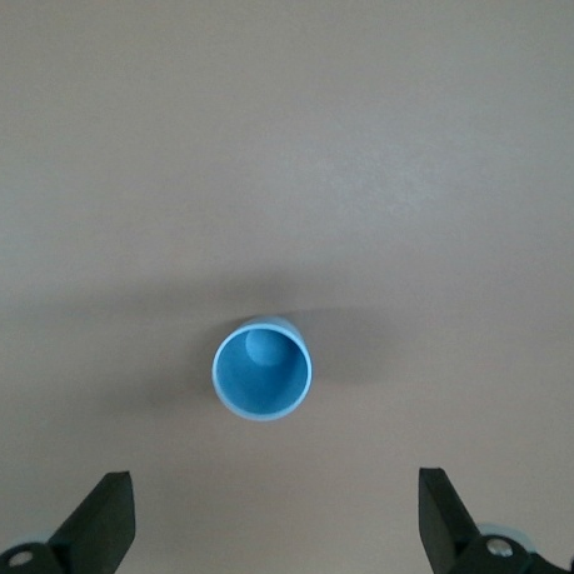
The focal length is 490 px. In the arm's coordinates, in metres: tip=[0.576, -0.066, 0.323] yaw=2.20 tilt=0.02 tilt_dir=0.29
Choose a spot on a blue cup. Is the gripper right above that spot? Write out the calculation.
Blue cup: pixel (261, 374)
Going straight down, the gripper lands at: (294, 334)
Error right in the image ≈ -0.033 m
Error up in the image ≈ -0.051 m
Image right, in the arm's axes = (cos(yaw), sin(yaw)) = (cos(2.20), sin(2.20)) = (-0.589, 0.808)
Image up, in the arm's axes = (-sin(yaw), cos(yaw)) = (-0.808, -0.589)
Move = error right × image right + error up × image up = -0.033 × (-0.589, 0.808) + (-0.051) × (-0.808, -0.589) = (0.061, 0.003) m
Goal = tip + move = (0.576, -0.066) + (0.061, 0.003) = (0.637, -0.063) m
Distance to move = √(0.061² + 0.003²) = 0.061 m
Lined up (within 0.02 m)? 0.061 ≥ 0.02, so no
